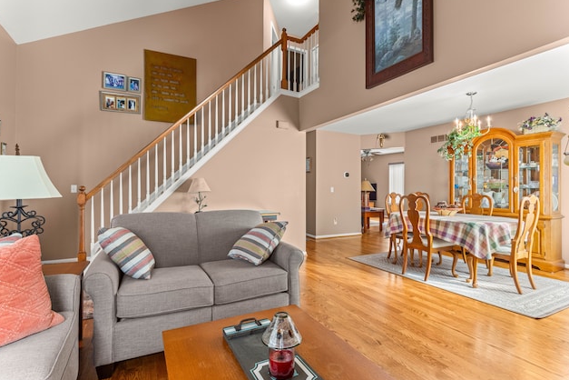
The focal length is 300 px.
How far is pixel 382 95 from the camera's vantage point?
3641 millimetres

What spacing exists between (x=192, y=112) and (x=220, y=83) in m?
1.61

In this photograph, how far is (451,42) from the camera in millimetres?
2858

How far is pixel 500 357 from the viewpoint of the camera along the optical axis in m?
1.99

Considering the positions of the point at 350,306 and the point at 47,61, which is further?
the point at 47,61

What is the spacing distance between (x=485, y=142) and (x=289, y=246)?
423cm

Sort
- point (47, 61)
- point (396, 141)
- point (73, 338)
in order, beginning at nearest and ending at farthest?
point (73, 338) → point (47, 61) → point (396, 141)

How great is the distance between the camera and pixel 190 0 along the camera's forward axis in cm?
508

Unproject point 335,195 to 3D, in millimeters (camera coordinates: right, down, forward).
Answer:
(1164, 115, 6775)

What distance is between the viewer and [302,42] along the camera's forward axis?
17.4ft

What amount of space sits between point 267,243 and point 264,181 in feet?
8.10

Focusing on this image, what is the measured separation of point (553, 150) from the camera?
413 centimetres

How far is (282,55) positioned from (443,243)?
3.97m

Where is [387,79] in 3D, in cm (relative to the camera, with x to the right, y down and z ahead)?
(123, -132, 354)

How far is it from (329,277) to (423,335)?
61.9 inches

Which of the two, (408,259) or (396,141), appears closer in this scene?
(408,259)

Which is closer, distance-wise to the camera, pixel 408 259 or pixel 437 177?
pixel 408 259

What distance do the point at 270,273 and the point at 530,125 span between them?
4.44m

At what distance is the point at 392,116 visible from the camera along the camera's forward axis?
461 cm

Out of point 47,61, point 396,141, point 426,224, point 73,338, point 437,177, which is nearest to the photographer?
point 73,338

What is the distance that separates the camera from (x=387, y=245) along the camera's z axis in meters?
5.94

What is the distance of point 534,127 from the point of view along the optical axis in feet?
13.9

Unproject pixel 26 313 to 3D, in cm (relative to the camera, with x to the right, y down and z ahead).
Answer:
(-114, 54, 131)
